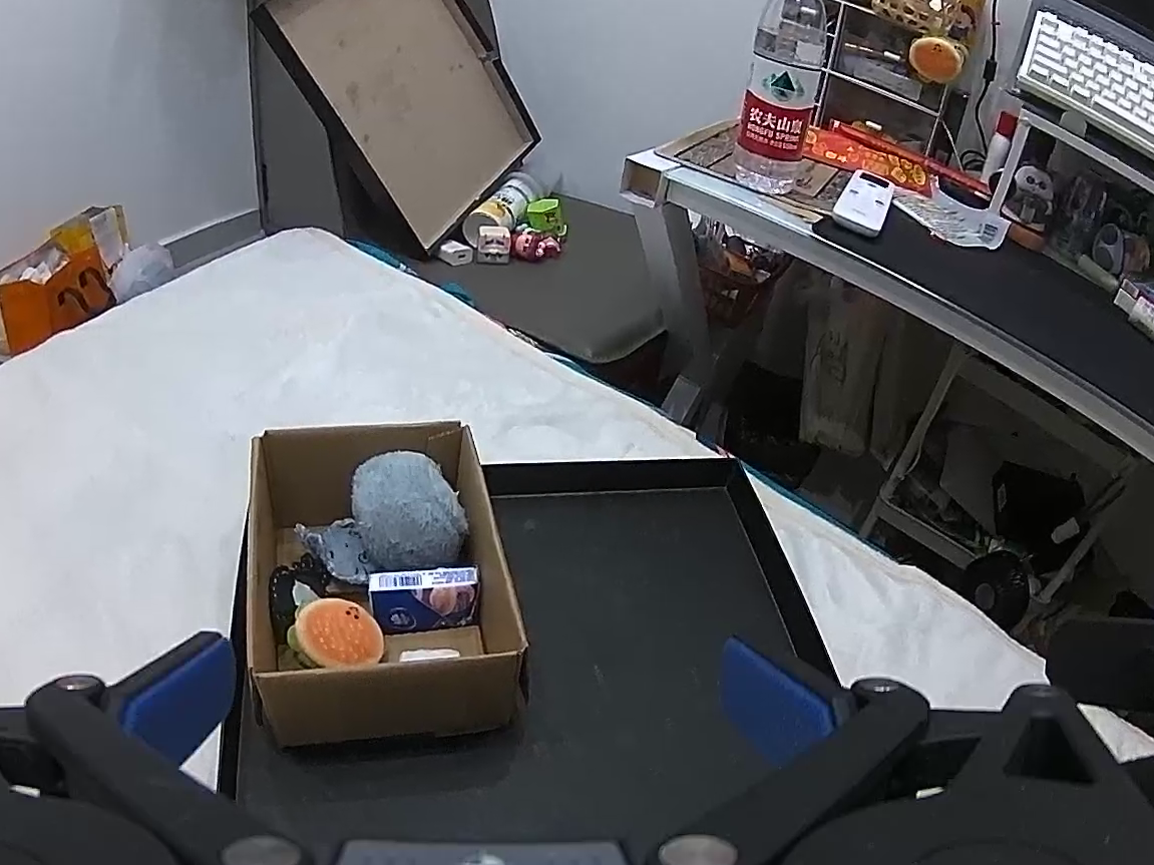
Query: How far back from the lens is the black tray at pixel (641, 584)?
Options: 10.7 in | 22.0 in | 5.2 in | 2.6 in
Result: 22.0 in
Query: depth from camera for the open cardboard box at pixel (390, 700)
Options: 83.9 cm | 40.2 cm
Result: 40.2 cm
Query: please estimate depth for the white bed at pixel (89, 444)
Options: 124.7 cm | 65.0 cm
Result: 65.0 cm
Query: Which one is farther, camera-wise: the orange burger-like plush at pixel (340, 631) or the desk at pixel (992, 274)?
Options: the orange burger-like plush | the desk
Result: the desk
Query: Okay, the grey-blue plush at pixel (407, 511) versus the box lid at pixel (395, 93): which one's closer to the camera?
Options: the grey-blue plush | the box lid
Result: the grey-blue plush
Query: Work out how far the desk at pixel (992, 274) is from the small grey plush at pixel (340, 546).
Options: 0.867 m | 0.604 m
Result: 0.604 m
